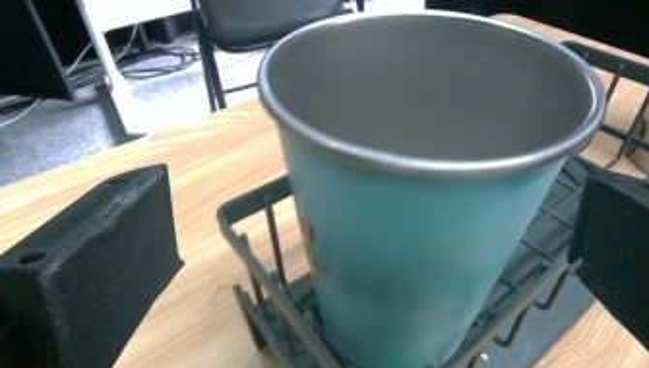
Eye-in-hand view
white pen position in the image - not visible
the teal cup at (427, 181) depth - 8 centimeters
